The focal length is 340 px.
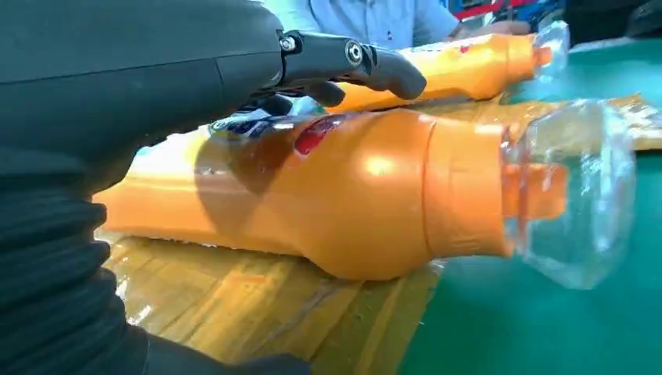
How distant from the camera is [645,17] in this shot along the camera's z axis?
1.599 feet
